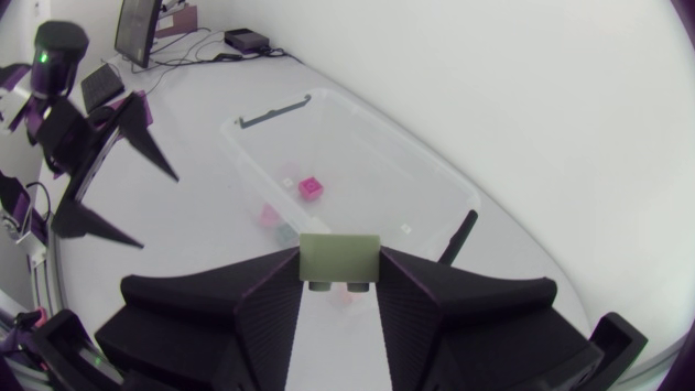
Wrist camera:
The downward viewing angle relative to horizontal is 49 deg.
